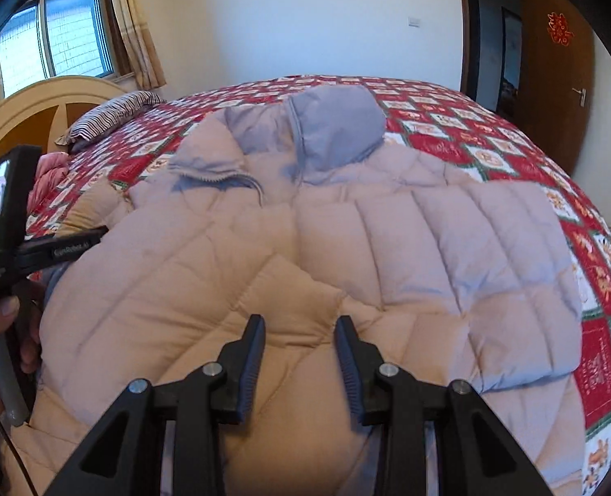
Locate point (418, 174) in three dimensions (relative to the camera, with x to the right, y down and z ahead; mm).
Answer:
(115, -75, 228)

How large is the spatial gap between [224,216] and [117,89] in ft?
5.742

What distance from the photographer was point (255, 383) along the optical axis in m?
0.082

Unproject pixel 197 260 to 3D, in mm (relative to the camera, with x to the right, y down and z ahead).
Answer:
(-59, 7, 129)

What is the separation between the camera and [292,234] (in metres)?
0.161

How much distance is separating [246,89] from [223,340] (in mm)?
1015

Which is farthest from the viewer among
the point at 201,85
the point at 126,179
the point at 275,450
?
the point at 201,85

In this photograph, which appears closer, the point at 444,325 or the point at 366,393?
the point at 366,393

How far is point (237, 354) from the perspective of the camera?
0.081 m

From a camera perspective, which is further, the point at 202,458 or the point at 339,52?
the point at 339,52

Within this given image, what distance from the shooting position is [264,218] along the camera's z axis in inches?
7.00

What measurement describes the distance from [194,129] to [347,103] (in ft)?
0.575

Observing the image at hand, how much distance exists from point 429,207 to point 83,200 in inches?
13.27

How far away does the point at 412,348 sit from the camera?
3.66 inches

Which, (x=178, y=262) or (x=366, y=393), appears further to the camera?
(x=178, y=262)

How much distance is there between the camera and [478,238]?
13.2 centimetres

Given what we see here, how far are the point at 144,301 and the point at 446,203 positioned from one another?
0.666ft

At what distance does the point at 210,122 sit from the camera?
26.3 cm

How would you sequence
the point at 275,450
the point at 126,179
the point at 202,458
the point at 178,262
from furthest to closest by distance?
the point at 126,179 → the point at 178,262 → the point at 275,450 → the point at 202,458

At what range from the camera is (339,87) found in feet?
0.703

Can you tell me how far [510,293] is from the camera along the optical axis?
10.5cm

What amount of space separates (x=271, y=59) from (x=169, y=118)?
54.23 inches

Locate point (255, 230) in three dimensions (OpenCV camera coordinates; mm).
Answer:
(-33, -12, 166)
